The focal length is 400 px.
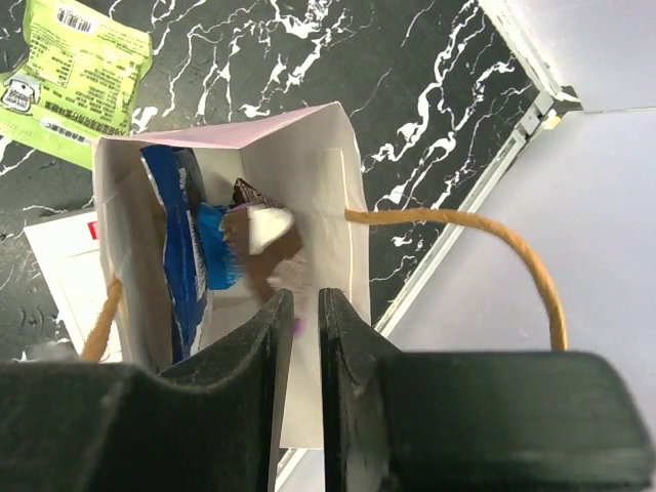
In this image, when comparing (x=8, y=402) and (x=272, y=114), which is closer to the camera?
(x=8, y=402)

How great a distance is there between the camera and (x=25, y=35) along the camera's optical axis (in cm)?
24.7

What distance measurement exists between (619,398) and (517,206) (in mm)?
466

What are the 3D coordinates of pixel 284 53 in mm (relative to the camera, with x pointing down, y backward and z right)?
(-161, -330, -37)

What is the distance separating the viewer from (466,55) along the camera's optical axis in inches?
15.62

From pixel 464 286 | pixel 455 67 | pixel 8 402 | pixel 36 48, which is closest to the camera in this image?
pixel 8 402

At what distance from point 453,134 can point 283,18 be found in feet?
0.65

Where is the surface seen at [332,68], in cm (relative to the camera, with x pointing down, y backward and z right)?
(-15.7, -34.8, 0.3)

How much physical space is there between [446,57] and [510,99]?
0.310ft

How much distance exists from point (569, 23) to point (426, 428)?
0.49 metres

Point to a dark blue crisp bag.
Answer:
[185,256]

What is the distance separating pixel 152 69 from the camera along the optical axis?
0.30 m

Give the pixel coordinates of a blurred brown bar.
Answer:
(257, 232)

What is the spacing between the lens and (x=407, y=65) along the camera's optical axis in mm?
374

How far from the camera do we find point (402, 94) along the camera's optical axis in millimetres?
379

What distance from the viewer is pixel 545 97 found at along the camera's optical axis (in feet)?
1.52

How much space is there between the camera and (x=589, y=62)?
0.41 metres

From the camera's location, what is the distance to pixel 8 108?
257 millimetres
